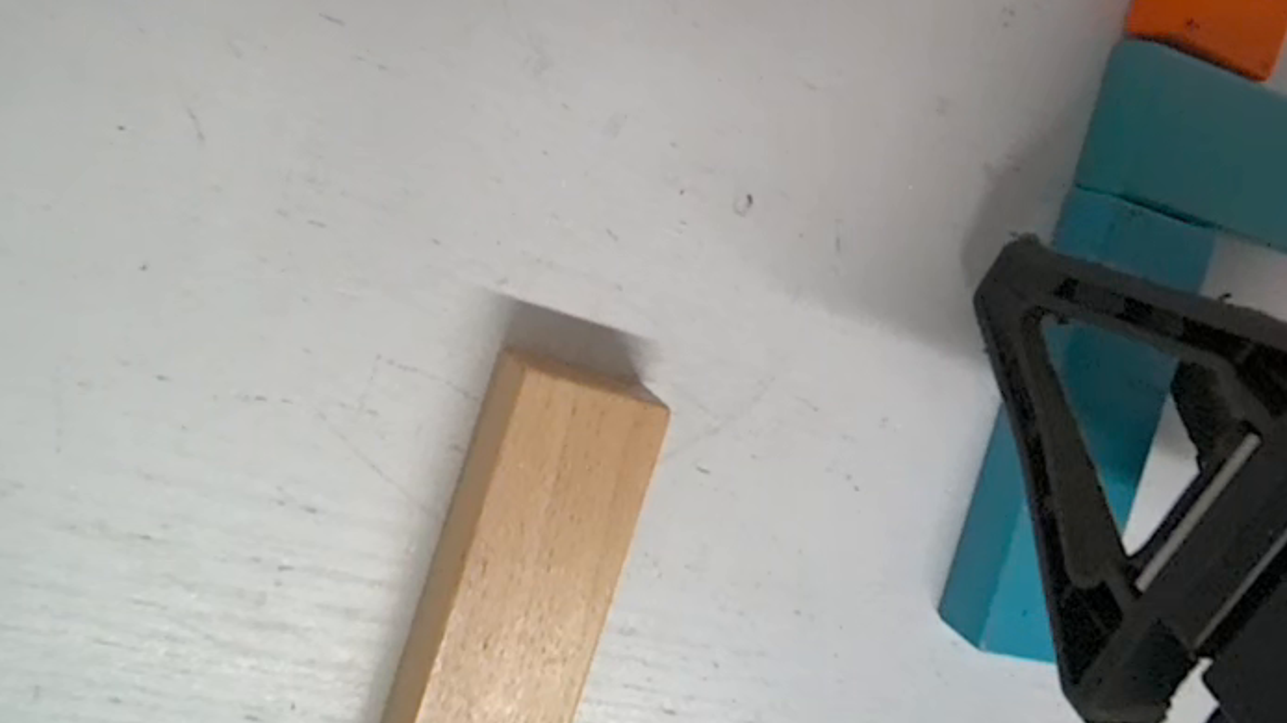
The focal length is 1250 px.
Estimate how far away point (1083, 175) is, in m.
0.254
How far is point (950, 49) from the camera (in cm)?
24.1
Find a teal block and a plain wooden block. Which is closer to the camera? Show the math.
Teal block: at (1198, 143), depth ~ 24.8 cm
Plain wooden block: at (520, 575), depth ~ 21.1 cm
Comparison: 21.1 < 24.8
Closer to the camera: plain wooden block
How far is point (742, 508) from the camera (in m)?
0.240
